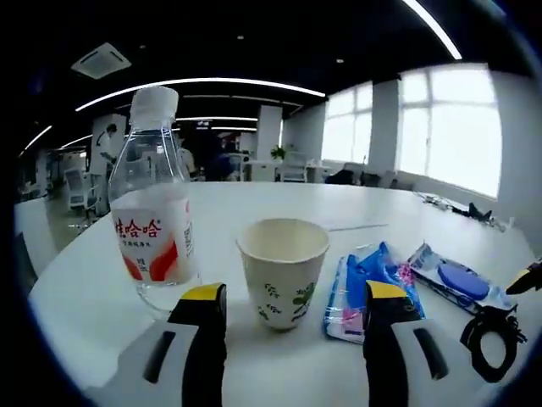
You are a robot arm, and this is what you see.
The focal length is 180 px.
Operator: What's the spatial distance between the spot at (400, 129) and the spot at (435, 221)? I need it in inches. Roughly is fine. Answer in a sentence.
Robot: The real-world distance between the spot at (400, 129) and the spot at (435, 221) is approximately 101 in.
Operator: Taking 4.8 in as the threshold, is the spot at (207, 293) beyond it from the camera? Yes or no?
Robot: No
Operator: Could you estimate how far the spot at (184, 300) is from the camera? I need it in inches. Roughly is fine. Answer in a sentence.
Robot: The depth of the spot at (184, 300) is 3 in.
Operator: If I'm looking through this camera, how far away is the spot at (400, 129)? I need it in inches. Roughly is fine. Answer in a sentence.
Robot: The distance from the camera to the spot at (400, 129) is 89 in.
